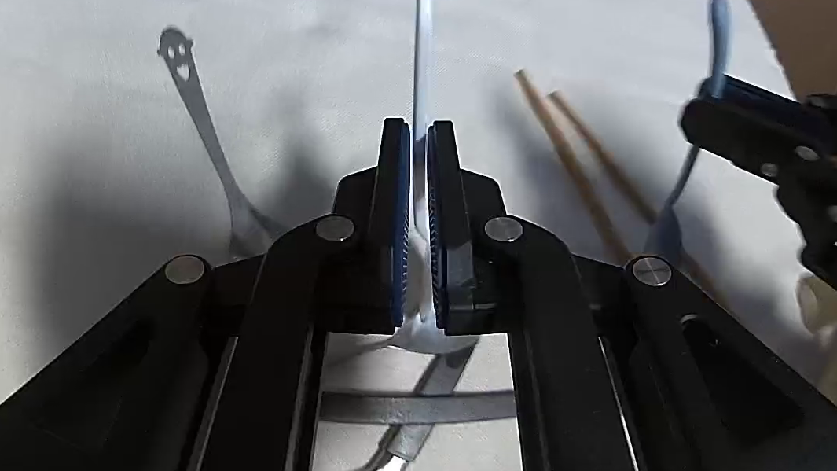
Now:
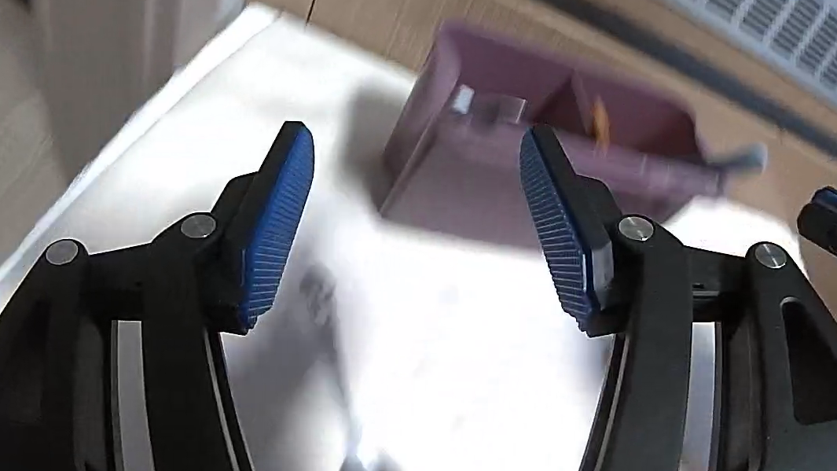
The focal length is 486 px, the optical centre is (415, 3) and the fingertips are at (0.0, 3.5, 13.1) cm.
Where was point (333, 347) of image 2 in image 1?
[201, 102]
